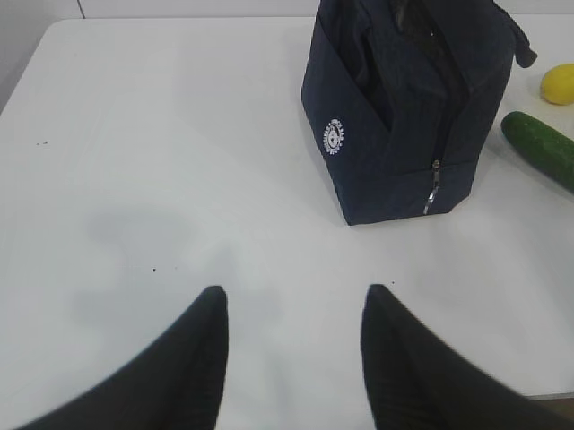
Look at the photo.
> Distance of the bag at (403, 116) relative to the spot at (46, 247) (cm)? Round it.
31cm.
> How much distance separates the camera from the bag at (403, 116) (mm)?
322mm.
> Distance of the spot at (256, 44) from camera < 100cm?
Yes.
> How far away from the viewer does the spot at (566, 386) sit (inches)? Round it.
12in.
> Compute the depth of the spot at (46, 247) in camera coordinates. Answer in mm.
371mm.
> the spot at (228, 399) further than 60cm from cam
No.
